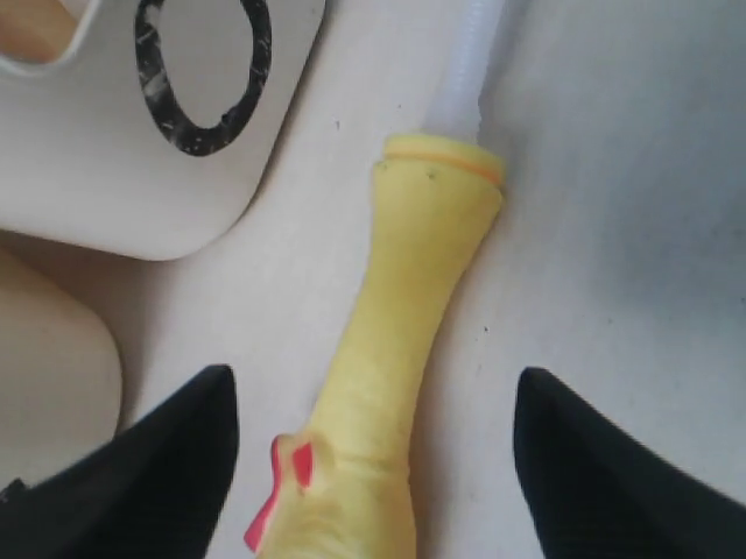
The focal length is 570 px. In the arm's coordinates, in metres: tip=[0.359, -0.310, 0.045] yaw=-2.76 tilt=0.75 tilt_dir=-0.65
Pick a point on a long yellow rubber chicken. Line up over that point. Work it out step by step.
Long yellow rubber chicken: at (340, 501)
Spot straight below the gripper: (466, 408)
Gap right in the image: about -0.025 m
Gap up in the image: about -0.023 m
Image right, in the arm's axes = (cos(yaw), sin(yaw)) = (cos(-2.76), sin(-2.76)) = (-0.928, -0.372)
Image up, in the arm's axes = (-sin(yaw), cos(yaw)) = (0.372, -0.928)
Move = gap right * image right + gap up * image up = -0.025 * (-0.928, -0.372) + (-0.023) * (0.372, -0.928) = (0.015, 0.031) m
New position = tip + move = (0.359, -0.310) + (0.015, 0.031) = (0.374, -0.279) m
Distance to move = sqrt(0.015^2 + 0.031^2) = 0.034 m
Lined up to begin with (within 0.02 m)? 0.034 >= 0.02, so no
